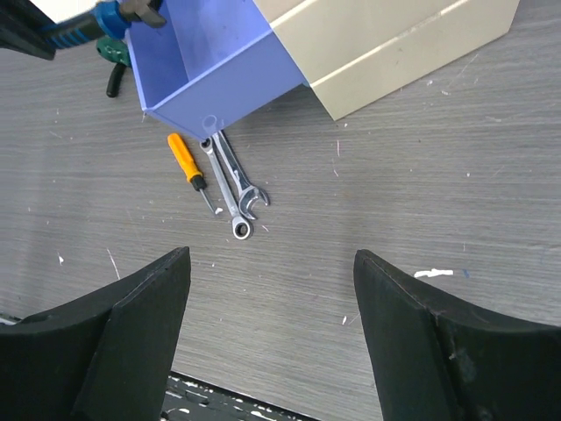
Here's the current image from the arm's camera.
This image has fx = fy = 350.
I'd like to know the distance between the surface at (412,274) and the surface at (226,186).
around 218 mm
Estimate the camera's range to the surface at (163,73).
around 296 mm
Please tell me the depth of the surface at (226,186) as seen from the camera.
around 397 mm
